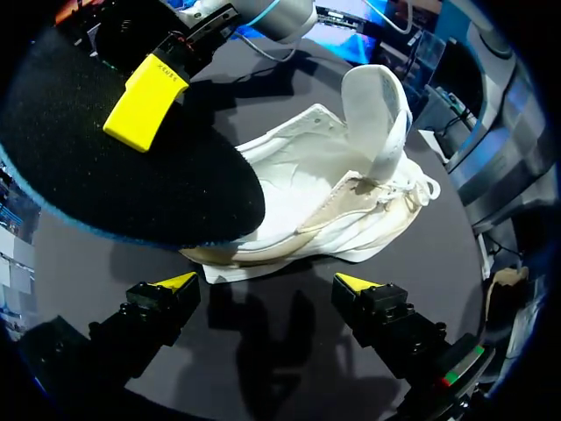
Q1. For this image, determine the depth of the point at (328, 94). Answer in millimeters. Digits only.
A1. 324

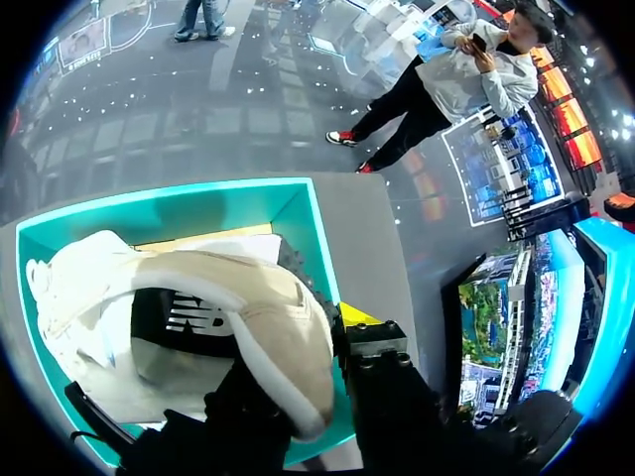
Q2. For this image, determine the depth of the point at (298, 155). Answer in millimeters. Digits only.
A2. 1281

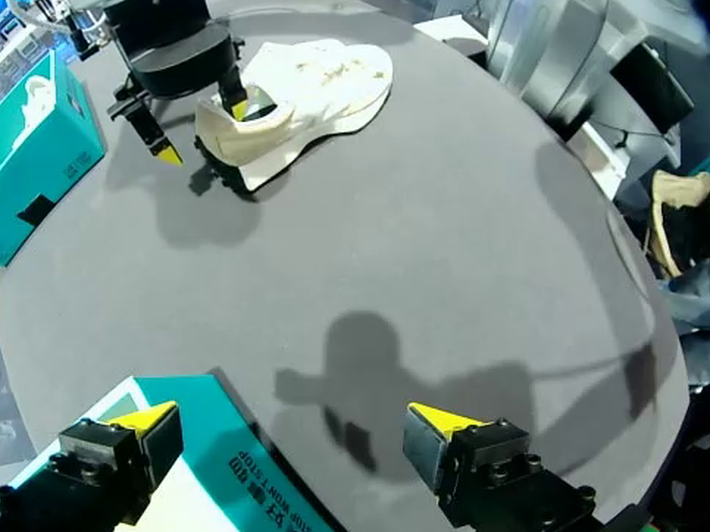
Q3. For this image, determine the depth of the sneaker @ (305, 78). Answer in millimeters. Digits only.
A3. 286

